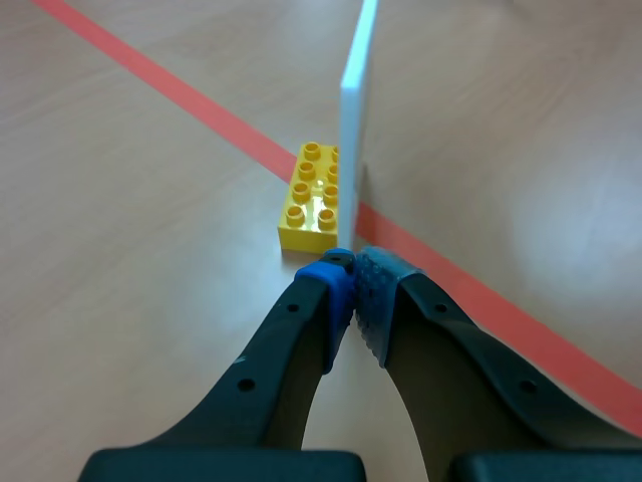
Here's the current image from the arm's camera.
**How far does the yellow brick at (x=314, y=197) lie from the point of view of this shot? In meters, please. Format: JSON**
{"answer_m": 0.206}

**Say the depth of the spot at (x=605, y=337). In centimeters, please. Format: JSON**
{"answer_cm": 18.6}

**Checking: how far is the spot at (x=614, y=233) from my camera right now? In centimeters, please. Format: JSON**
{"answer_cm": 22.1}

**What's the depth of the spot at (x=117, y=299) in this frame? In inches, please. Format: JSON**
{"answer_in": 7.5}

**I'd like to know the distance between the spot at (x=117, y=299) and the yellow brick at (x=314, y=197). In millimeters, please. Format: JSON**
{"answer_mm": 109}

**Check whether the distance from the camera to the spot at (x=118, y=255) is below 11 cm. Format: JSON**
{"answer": false}

